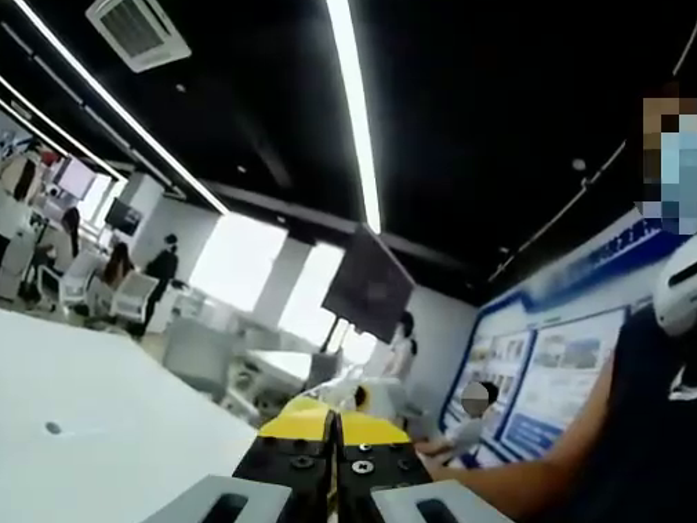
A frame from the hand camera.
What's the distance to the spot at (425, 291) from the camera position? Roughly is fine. The spot at (425, 291) sits about 184 inches away.
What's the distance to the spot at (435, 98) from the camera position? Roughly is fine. The spot at (435, 98) sits about 70 inches away.
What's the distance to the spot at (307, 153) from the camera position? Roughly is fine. The spot at (307, 153) sits about 120 inches away.
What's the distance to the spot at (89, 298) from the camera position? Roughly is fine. The spot at (89, 298) sits about 88 inches away.
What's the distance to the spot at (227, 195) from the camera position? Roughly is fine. The spot at (227, 195) sits about 180 inches away.
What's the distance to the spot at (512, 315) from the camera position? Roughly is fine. The spot at (512, 315) sits about 117 inches away.
